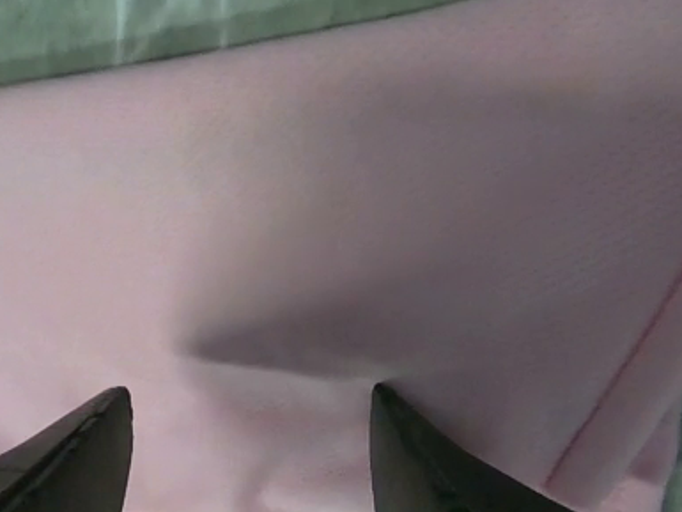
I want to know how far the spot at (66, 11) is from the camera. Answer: 12.7 cm
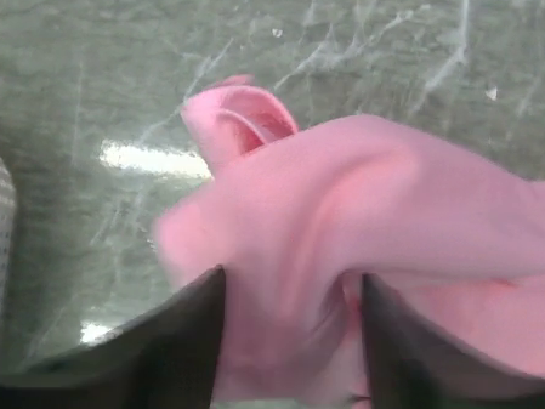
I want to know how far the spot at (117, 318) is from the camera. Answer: 35.7 cm
